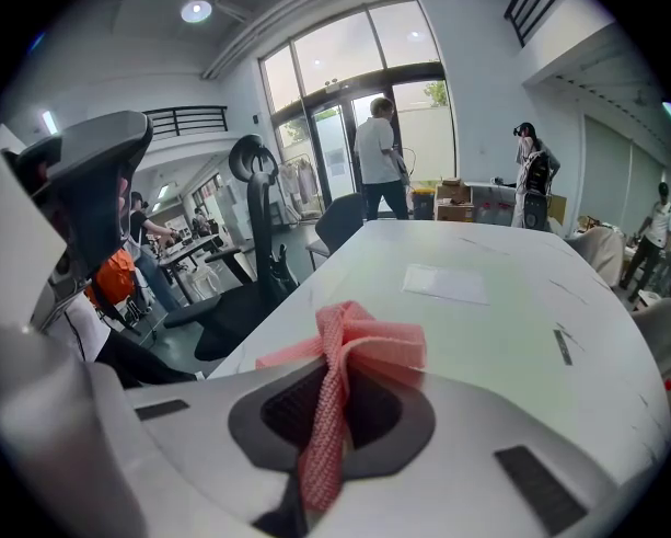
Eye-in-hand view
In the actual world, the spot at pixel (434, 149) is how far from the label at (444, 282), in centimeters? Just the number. 320
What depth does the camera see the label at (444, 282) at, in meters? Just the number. 0.26
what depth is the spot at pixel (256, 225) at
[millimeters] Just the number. 464
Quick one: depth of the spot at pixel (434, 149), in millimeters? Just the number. 2222
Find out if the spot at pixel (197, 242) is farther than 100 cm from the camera yes
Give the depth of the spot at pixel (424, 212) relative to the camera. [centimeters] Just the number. 258
